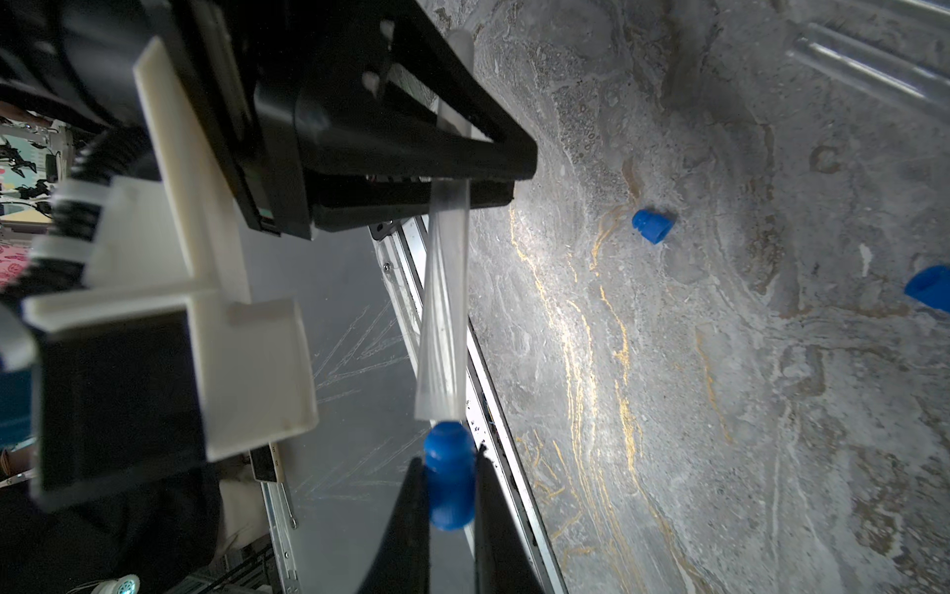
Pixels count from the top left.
<question>How far is the blue stopper at column 450, row 444 laterally from where the fingertips are?</question>
<answer>Left 0.3 cm</answer>
<question>what depth is the blue stopper at column 450, row 444 at</question>
<answer>Approximately 8.7 cm</answer>
